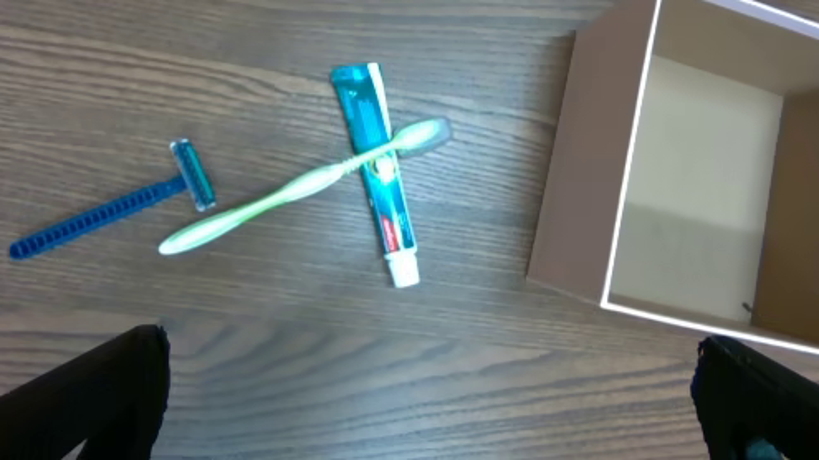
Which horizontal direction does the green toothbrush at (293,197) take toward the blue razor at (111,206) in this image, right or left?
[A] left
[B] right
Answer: [A] left
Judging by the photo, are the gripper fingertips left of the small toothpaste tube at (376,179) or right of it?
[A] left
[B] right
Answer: [B] right
